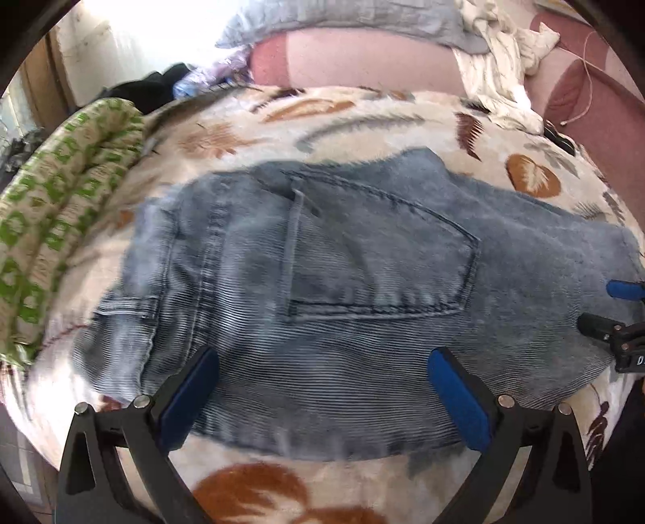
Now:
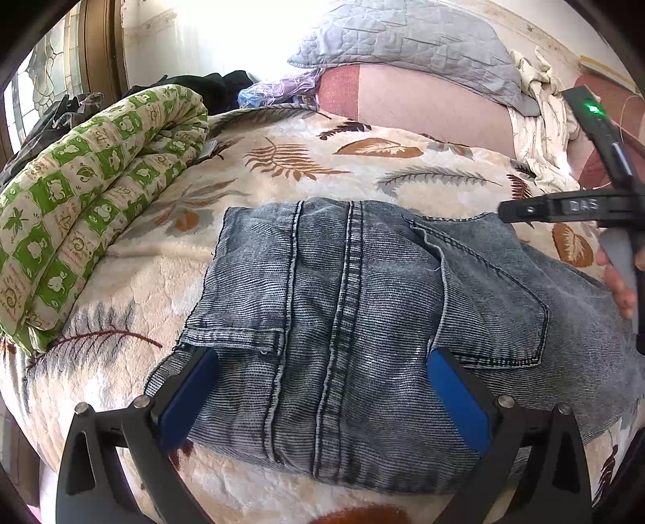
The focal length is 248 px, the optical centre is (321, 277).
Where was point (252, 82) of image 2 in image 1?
[190, 71]
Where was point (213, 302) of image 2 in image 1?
[121, 281]
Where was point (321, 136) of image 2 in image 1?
[251, 109]
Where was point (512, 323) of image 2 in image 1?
[409, 263]
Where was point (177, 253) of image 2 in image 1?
[111, 251]
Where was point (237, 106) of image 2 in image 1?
[173, 99]
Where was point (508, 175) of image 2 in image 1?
[455, 113]
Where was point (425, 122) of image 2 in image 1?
[361, 75]
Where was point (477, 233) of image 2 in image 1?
[393, 171]
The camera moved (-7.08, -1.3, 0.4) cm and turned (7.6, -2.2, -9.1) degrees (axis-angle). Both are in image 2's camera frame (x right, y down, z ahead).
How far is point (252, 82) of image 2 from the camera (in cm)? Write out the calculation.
Same point in image 1: (190, 71)
Lens distortion: too large to triangulate
Depth by eye ≈ 63.0 cm
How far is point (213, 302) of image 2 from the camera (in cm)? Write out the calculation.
Same point in image 1: (121, 281)
Lens distortion: too large to triangulate
Depth by eye ≈ 13.0 cm
